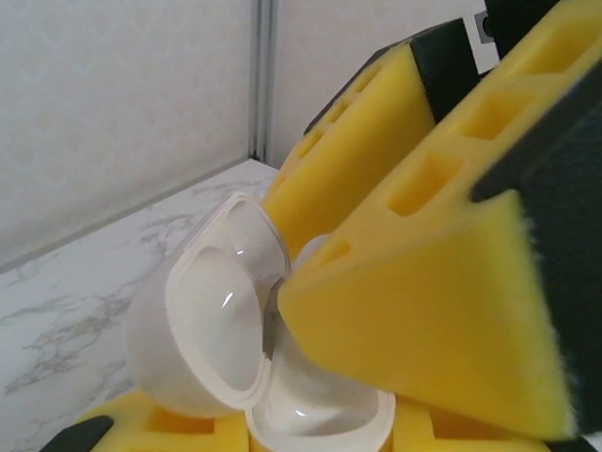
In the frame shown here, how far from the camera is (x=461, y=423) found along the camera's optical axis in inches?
2.49

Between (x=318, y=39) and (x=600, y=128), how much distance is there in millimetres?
798

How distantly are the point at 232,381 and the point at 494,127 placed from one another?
0.050 m

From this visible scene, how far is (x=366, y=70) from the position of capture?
12.5 centimetres

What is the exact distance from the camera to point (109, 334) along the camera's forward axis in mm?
487

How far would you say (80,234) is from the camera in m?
0.654

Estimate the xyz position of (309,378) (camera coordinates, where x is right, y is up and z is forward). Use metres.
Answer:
(0.001, -0.025, 0.071)

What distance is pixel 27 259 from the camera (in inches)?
23.01

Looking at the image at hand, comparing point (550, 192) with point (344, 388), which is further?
point (344, 388)

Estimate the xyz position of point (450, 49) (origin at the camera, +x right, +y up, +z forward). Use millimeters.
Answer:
(39, 46, 115)

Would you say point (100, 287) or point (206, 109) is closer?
point (100, 287)

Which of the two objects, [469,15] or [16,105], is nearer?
[16,105]

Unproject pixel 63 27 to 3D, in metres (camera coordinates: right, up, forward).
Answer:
(-0.281, 0.234, 0.536)

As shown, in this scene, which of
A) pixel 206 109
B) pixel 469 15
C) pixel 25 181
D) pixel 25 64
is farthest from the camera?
pixel 206 109

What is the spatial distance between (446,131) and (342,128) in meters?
0.054

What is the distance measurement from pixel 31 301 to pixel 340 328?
1.837 feet

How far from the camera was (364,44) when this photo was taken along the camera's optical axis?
73.1cm

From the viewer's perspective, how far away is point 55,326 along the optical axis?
1.608 ft

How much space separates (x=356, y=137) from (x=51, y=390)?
1.434 feet

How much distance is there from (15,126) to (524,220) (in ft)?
2.036

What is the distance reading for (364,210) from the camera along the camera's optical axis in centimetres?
6.5

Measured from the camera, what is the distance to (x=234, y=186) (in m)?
0.788

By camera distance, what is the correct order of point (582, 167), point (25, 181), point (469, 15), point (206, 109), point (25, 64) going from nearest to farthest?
point (582, 167) < point (25, 64) < point (25, 181) < point (469, 15) < point (206, 109)
